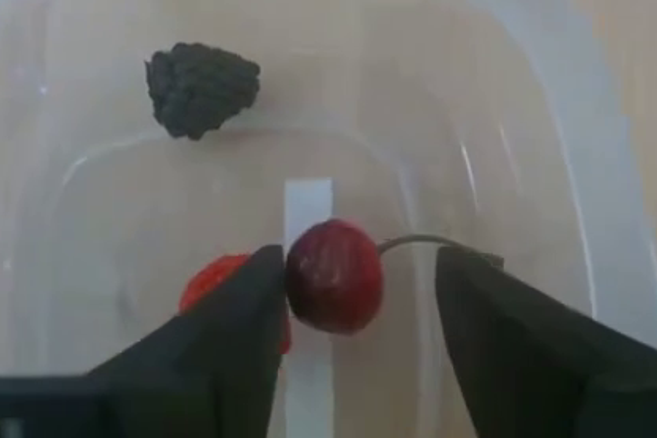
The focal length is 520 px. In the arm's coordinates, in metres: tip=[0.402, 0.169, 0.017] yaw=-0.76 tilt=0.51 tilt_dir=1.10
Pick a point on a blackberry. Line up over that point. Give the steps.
Blackberry: pixel (204, 86)
Where the gripper would land: (363, 283)
Gap right in the image: about -0.036 m
Gap up in the image: about 0.045 m
Image right, in the arm's axes = (cos(yaw), sin(yaw)) = (cos(-0.76), sin(-0.76)) = (0.725, -0.689)
Image up, in the arm's axes = (-sin(yaw), cos(yaw)) = (0.689, 0.725)
Move = gap right * image right + gap up * image up = -0.036 * (0.725, -0.689) + 0.045 * (0.689, 0.725) = (0.005, 0.057) m
Target = tip + move = (0.402, 0.169) + (0.005, 0.057) = (0.407, 0.226) m
Distance to move = sqrt(0.005^2 + 0.057^2) = 0.057 m
Already lined up (within 0.02 m)? 0.057 >= 0.02, so no
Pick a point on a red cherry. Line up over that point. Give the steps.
Red cherry: pixel (335, 279)
Where the gripper would land: (363, 283)
Gap right in the image: about -0.005 m
Gap up in the image: about 0.001 m
Image right, in the arm's axes = (cos(yaw), sin(yaw)) = (cos(-0.76), sin(-0.76)) = (0.725, -0.689)
Image up, in the arm's axes = (-sin(yaw), cos(yaw)) = (0.689, 0.725)
Move = gap right * image right + gap up * image up = -0.005 * (0.725, -0.689) + 0.001 * (0.689, 0.725) = (-0.003, 0.004) m
Target = tip + move = (0.402, 0.169) + (-0.003, 0.004) = (0.399, 0.173) m
Distance to move = sqrt((-0.003)^2 + 0.004^2) = 0.005 m
Already lined up (within 0.02 m)? 0.005 < 0.02, so yes
